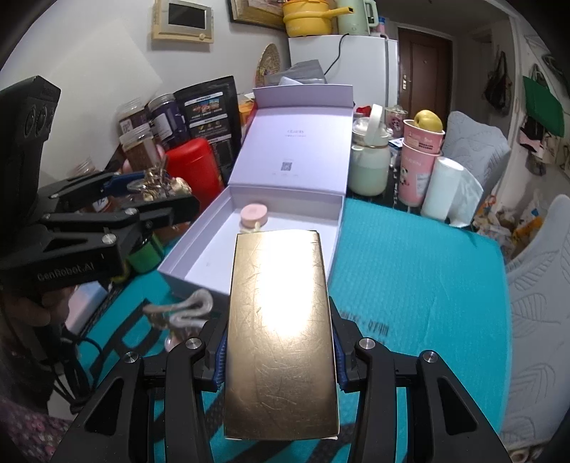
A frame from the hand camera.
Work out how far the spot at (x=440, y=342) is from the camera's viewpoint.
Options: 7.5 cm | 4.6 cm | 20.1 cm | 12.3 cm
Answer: 20.1 cm
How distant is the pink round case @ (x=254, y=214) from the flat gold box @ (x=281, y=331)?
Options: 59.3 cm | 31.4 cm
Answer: 31.4 cm
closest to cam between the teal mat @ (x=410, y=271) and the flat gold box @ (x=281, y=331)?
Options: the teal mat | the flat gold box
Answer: the flat gold box
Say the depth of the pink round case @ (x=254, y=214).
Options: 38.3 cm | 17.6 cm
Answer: 38.3 cm
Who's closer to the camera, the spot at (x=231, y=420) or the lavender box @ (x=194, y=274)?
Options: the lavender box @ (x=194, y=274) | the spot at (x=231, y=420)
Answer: the spot at (x=231, y=420)
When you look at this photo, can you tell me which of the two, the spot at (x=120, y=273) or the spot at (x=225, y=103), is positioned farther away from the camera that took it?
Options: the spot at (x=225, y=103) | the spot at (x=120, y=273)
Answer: the spot at (x=225, y=103)
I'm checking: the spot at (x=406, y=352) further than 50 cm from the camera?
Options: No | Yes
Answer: No
